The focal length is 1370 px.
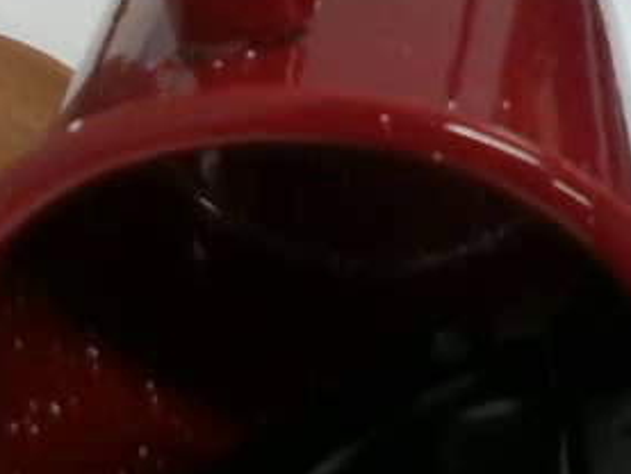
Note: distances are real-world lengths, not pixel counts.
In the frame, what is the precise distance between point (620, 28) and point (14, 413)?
0.36 meters

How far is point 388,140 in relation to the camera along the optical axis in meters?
0.13

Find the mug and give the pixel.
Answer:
(345, 229)

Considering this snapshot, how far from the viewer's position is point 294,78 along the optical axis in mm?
130

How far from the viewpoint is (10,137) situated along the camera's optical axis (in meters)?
0.41

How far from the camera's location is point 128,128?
0.13 metres

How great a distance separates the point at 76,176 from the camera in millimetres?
134

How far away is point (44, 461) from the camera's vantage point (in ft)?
0.59

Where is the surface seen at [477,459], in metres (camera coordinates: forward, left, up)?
(0.138, -0.016, -0.022)

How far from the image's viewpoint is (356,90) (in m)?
0.13

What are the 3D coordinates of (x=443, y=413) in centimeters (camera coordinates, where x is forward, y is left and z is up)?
(13.8, -1.3, -1.7)

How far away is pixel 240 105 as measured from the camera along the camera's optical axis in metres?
0.13
